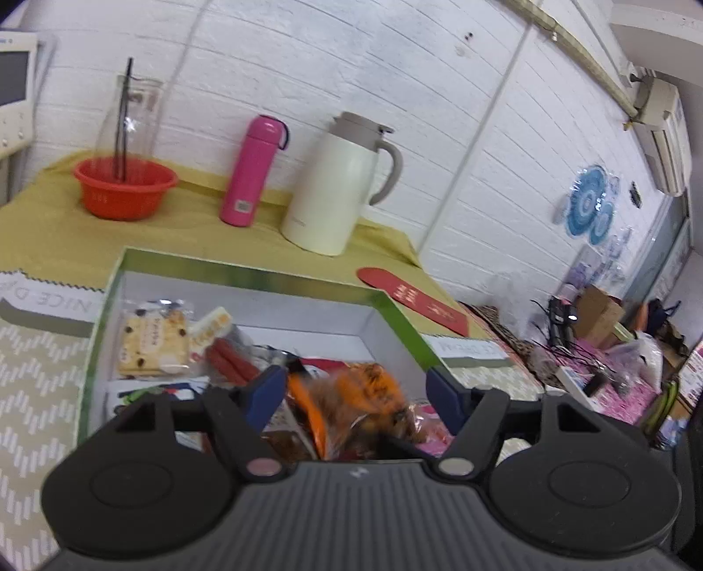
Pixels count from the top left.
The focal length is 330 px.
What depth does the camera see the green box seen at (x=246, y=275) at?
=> ~28.8 cm
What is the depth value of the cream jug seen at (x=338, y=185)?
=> ~54.2 cm
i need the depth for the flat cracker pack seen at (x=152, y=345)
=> ~21.8 cm
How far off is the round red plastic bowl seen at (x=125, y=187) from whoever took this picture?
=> ~33.4 cm
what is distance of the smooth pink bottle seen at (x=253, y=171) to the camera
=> ~50.6 cm
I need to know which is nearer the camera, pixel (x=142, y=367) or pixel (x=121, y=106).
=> Pixel (x=142, y=367)
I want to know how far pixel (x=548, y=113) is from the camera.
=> ~73.9 cm
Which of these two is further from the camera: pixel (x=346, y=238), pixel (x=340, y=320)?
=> Pixel (x=346, y=238)
